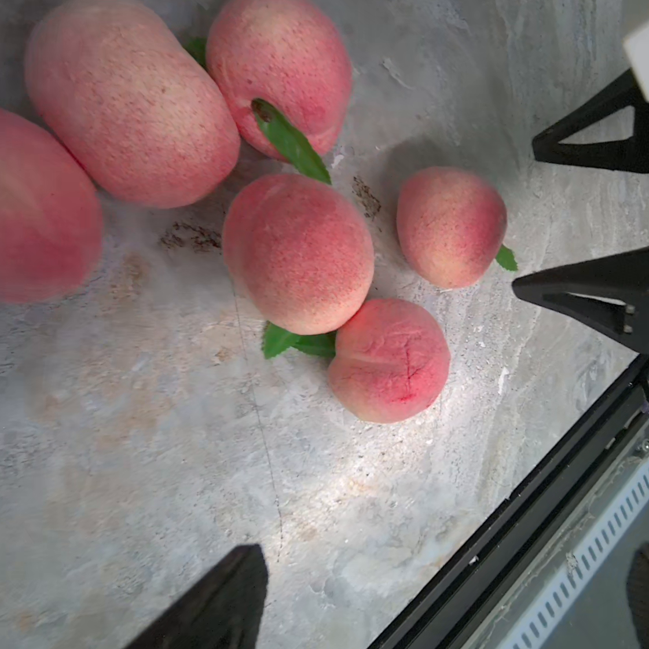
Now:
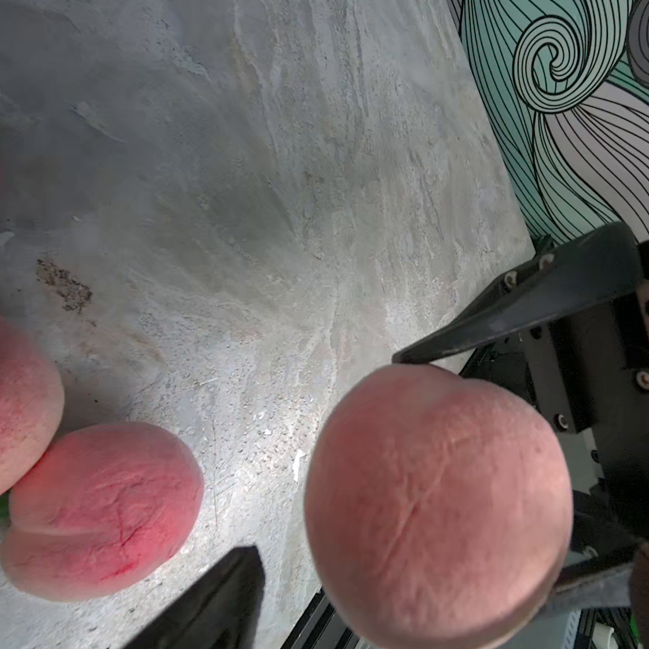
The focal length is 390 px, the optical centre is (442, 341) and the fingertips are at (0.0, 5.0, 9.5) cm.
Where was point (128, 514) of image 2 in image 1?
[412, 357]
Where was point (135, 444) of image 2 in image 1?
[415, 312]
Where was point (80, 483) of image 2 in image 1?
[384, 328]
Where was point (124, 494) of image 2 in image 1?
[410, 342]
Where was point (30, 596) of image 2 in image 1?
[331, 417]
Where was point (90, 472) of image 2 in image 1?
[389, 322]
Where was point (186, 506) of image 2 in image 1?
[443, 367]
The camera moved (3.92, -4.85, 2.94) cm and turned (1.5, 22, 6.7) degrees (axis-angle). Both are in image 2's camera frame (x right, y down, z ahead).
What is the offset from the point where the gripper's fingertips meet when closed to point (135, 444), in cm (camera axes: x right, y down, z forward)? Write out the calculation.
In image 1: (415, 312)
Lens distortion: small
With the camera's turn undone = (415, 312) rotated by (-1.5, -22, -6.7) degrees = (250, 333)
Disparity in x = 250 - 135 = 115 px
Pixels from centre = 250 - 442 = -192 px
Depth = (focal length · move right - pixels from centre · move ahead) / disparity = (390 · 3.92 - (-192) · 2.94) / 115 = (1528.8 - (-564.48)) / 115 = 2093.28 / 115 = 18.2 cm
Right of the camera ≈ -14.4 cm
Down from the camera ≈ 4.5 cm
Offset = (right, down, depth) - fingertips = (-14.4, 4.5, 18.2) - (0.0, 5.0, 9.5) = (-14.4, -0.5, 8.7) cm
If I closed now, would that point be between the fingertips? no
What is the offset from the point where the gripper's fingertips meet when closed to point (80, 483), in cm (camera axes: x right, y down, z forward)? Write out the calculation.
In image 1: (384, 328)
Lens distortion: small
With the camera's turn undone = (384, 328) rotated by (-1.5, -22, -6.7) degrees = (212, 355)
Disparity in x = 212 - 80 = 132 px
Pixels from centre = 212 - 442 = -230 px
Depth = (focal length · move right - pixels from centre · move ahead) / disparity = (390 · 3.92 - (-230) · 2.94) / 132 = (1528.8 - (-676.2)) / 132 = 2205 / 132 = 16.7 cm
Right of the camera ≈ -15.6 cm
Down from the camera ≈ 5.7 cm
Offset = (right, down, depth) - fingertips = (-15.6, 5.7, 16.7) - (0.0, 5.0, 9.5) = (-15.6, 0.7, 7.2) cm
If I closed now, would that point be between the fingertips? no
